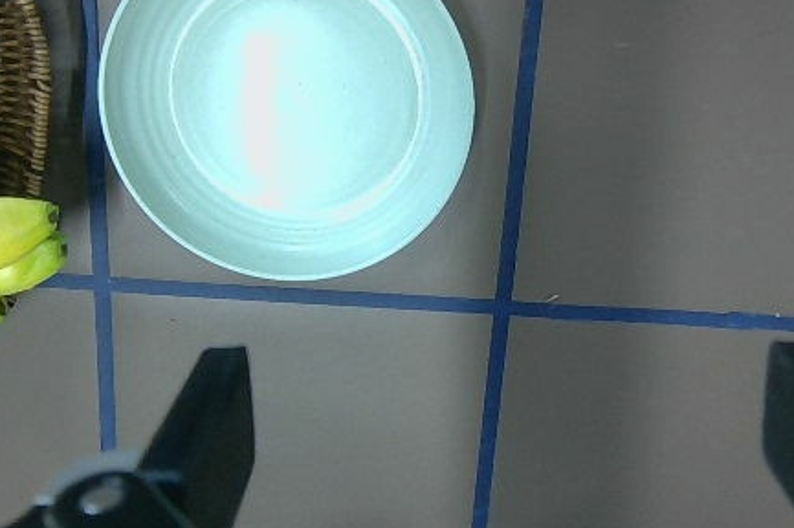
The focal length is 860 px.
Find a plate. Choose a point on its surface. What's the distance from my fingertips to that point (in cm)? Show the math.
Where the fingertips would meet: at (507, 361), depth ≈ 15.9 cm
Plate: at (286, 92), depth ≈ 46.7 cm
Ahead = object depth - fingertip depth = 46.7 - 15.9 = 30.8 cm
Right of the fingertips ≈ -9.8 cm
Down from the fingertips ≈ -7.2 cm
Distance = sqrt(ahead^2 + right^2 + down^2) = sqrt(30.8^2 + (-9.8)^2 + (-7.2)^2) = 33.1 cm
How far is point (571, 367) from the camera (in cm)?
52.8
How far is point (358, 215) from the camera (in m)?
0.48
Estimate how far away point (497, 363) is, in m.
0.53
